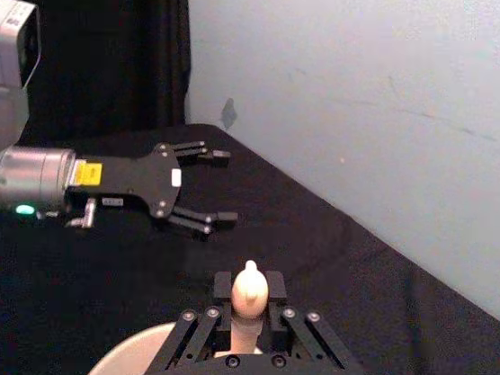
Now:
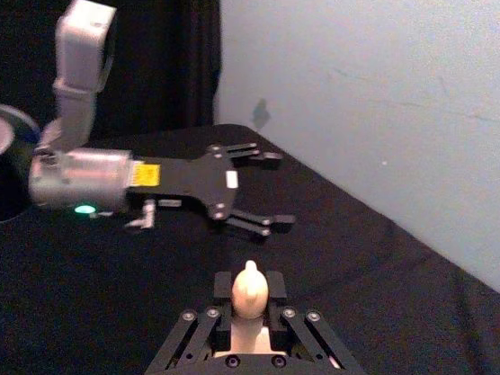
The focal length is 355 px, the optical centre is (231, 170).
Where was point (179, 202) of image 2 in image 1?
[121, 201]
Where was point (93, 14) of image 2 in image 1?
[11, 11]
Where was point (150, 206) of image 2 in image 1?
[91, 205]
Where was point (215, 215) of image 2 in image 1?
[156, 213]
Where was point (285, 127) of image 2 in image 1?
[251, 126]
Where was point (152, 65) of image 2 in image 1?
[121, 65]
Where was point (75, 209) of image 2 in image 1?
[17, 210]
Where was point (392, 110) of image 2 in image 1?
[348, 108]
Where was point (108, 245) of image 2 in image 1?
[63, 245]
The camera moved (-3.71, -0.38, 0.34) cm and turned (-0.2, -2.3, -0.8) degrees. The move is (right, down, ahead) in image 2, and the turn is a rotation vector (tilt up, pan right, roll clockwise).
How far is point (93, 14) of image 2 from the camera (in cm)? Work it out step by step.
Same point in image 1: (11, 11)
Lens distortion: small
Corrected for the turn = (11, 11) rotated by (0.2, 2.3, 0.8) degrees = (32, 10)
Disparity in x = 32 − 93 = -61 px
Pixels from centre = 32 − 231 = -199 px
Depth = (focal length × move right − pixels from centre × move ahead) / disparity = (355 × (-3.71) − (-199) × 0.34) / (-61) = (-1317.05 − (-67.66)) / (-61) = -1249.39 / (-61) = 20.5 cm
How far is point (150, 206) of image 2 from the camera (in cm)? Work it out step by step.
Same point in image 1: (91, 205)
Lens distortion: small
Corrected for the turn = (91, 205) rotated by (0.2, 2.3, 0.8) degrees = (107, 201)
Disparity in x = 107 − 150 = -43 px
Pixels from centre = 107 − 231 = -124 px
Depth = (focal length × move right − pixels from centre × move ahead) / disparity = (355 × (-3.71) − (-124) × 0.34) / (-43) = (-1317.05 − (-42.16)) / (-43) = -1274.89 / (-43) = 29.6 cm
